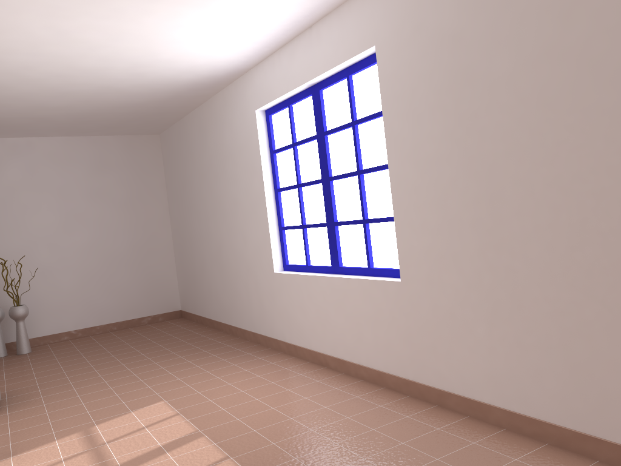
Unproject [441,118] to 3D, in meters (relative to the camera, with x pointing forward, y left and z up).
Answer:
(2.83, -0.69, 0.61)

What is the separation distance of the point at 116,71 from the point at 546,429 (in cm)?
391

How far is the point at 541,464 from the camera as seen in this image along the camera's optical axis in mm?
2300

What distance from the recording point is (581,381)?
2312mm

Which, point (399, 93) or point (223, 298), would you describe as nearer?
point (399, 93)

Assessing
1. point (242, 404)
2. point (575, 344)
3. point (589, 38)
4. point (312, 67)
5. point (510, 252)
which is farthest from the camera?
point (312, 67)

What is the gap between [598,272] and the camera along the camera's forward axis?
2192 mm

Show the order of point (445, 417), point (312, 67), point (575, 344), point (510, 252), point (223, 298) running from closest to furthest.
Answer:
point (575, 344)
point (510, 252)
point (445, 417)
point (312, 67)
point (223, 298)

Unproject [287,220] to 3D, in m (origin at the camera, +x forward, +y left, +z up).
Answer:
(4.83, 0.21, 0.11)

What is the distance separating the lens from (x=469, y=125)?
8.80ft

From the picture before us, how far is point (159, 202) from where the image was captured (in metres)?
7.25

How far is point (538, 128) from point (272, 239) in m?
2.79

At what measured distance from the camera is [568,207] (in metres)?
2.27

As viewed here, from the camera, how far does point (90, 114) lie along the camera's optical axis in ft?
18.6

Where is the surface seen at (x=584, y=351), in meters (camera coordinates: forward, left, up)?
(2.29, -1.16, -0.50)

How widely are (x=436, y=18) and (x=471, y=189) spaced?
0.90 m

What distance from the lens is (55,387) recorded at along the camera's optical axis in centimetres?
446

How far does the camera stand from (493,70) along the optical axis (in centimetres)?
252

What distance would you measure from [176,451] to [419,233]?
179 cm

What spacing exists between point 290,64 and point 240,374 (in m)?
2.43

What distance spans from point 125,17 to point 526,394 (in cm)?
308

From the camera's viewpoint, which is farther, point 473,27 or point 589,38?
point 473,27
